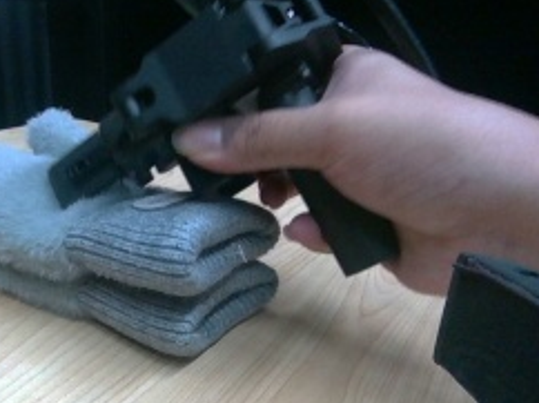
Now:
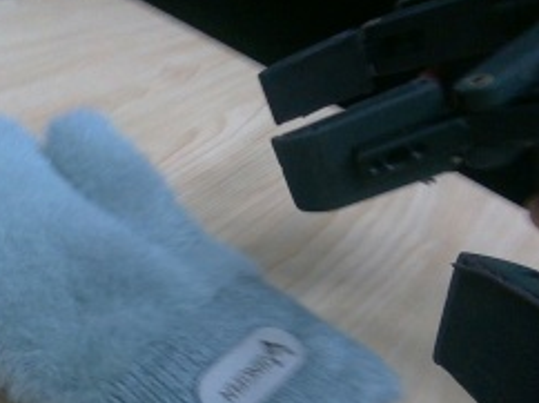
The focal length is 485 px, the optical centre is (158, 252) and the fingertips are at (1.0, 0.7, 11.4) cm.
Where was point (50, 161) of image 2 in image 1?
[36, 151]
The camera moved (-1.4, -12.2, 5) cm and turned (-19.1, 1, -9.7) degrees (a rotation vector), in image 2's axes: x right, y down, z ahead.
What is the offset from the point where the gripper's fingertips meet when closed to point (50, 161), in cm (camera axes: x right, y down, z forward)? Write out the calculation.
In image 1: (36, 151)
Lens distortion: small
Without the rotation = (36, 151) rotated by (19.1, -1, 9.7) degrees = (45, -63)
Parallax in y = -63 - 161 = -224 px
Pixels from centre = -63 - 252 = -315 px
Depth = (focal length · move down - pixels from centre · move ahead) / parallax = (485 · (-12.2) - (-315) · 5) / (-224) = (-5917 - (-1575)) / (-224) = -4342 / (-224) = 19.4 cm
Right of the camera = (x - centre x) · depth / focal length = (50 - 158) · 19.4 / 485 = -4.3 cm
Down from the camera = (y - centre y) · depth / focal length = (161 - 252) · 19.4 / 485 = -3.6 cm
Offset = (right, down, depth) - fingertips = (-4.3, -3.6, 19.4) - (1.0, 0.7, 11.4) = (-5.3, -4.3, 8.0) cm
Between the fingers? no
